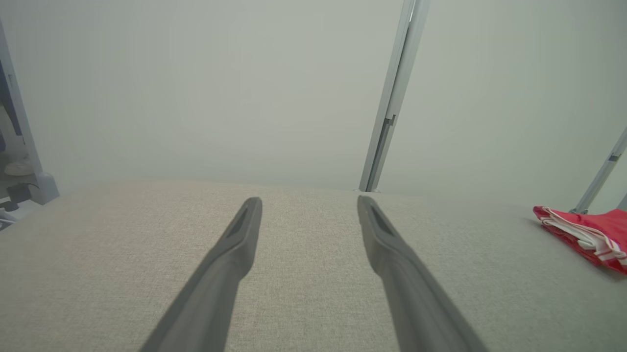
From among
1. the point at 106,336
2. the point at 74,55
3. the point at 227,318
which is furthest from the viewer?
the point at 74,55

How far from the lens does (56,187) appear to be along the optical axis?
0.67 metres

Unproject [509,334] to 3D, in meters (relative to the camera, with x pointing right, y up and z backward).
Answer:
(0.208, -0.173, -0.241)

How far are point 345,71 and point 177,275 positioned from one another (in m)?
0.60

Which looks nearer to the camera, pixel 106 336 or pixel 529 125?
pixel 106 336

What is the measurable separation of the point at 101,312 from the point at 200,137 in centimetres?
52.3

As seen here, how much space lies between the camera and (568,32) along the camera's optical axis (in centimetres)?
67.2

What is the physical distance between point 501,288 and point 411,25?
0.63 m

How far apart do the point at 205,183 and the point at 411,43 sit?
2.051ft

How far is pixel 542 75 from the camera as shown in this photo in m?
0.72

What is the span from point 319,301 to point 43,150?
0.84 m

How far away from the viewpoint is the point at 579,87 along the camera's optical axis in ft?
2.46

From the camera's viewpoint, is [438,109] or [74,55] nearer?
[74,55]

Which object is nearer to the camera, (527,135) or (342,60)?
(342,60)

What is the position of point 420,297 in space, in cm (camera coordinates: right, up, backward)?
(2.8, -3.3, -6.1)

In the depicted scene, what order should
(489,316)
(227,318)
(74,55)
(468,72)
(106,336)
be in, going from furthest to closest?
(468,72), (74,55), (489,316), (106,336), (227,318)

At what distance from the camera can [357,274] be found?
28.4 centimetres

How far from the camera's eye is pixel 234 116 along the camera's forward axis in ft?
2.17

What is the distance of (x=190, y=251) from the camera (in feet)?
0.94

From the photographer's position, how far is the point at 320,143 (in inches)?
28.76

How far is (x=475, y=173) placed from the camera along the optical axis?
84.9cm

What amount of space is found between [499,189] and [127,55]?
1.23m

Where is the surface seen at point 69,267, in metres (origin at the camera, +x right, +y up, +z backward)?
(-0.258, -0.104, -0.246)
